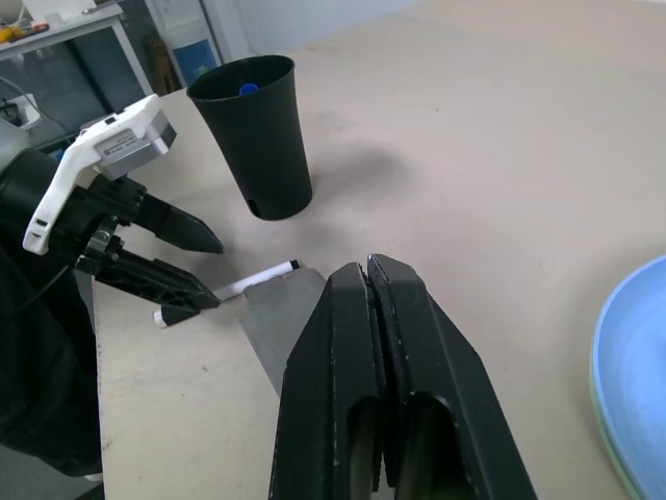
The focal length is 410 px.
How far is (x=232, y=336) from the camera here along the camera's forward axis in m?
0.270

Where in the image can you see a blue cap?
(248,91)

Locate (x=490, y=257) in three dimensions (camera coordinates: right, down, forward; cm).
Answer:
(10.8, 0.6, 27.1)

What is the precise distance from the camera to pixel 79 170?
0.233 metres

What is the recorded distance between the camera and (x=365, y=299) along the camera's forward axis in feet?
0.242

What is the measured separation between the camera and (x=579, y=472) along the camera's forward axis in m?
0.171

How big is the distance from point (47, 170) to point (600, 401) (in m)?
0.317

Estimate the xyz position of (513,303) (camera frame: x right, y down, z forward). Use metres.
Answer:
(0.110, 0.032, 0.241)

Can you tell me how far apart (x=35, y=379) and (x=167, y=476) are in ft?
2.169

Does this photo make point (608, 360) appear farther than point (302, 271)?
No

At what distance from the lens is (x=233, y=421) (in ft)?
0.742

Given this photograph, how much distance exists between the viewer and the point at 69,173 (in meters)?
0.230

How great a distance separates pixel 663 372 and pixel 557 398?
0.046m

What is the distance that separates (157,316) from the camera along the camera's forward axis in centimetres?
28.6

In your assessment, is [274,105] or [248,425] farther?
[274,105]

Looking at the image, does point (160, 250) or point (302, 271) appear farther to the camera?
point (160, 250)

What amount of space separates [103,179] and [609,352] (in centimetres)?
29.3

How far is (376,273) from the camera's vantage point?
86mm
